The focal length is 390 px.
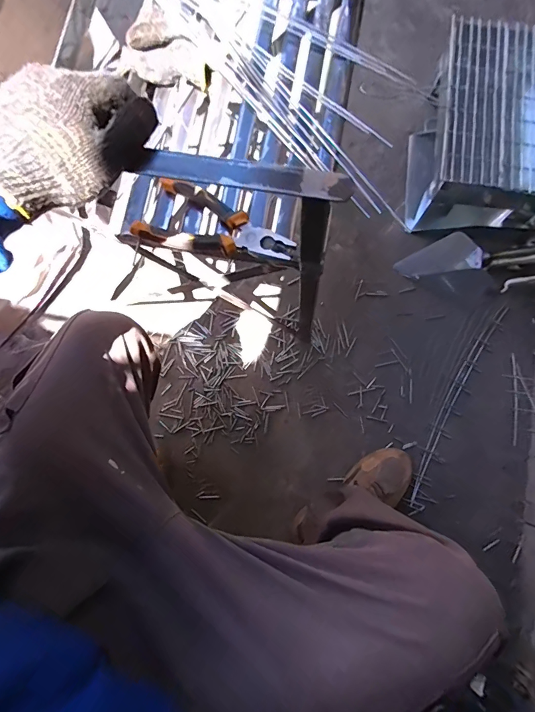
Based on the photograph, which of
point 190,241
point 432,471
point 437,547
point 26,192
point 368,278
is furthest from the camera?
point 368,278

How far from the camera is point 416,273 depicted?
34.48 inches

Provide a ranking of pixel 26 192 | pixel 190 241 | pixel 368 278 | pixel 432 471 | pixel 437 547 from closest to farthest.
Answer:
pixel 26 192
pixel 437 547
pixel 190 241
pixel 432 471
pixel 368 278

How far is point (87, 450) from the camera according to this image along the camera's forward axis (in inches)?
16.40

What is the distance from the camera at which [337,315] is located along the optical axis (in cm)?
89.2

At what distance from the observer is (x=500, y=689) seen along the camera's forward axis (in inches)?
28.64

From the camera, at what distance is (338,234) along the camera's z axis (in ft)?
3.084

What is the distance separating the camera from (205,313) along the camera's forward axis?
888mm

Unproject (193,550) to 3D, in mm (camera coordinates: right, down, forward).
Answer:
(-73, 192, 376)

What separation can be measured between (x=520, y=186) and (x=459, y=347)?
0.329m

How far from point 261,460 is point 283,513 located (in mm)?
115

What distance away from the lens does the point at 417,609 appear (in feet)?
1.065

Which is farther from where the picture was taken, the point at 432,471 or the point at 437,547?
the point at 432,471

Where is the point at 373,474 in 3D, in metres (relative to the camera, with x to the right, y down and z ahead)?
(0.211, 0.235, 0.764)

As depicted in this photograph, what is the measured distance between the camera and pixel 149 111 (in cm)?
31.8

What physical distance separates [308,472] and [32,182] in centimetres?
69.3

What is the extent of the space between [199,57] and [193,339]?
0.516 meters

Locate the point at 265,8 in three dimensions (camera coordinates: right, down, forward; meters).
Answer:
(-0.002, -0.479, 0.545)

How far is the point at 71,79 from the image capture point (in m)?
0.286

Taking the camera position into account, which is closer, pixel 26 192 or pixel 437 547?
pixel 26 192

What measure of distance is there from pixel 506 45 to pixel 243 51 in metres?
0.657

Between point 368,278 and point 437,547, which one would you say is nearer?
point 437,547

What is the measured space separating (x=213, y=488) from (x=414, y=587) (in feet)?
1.785
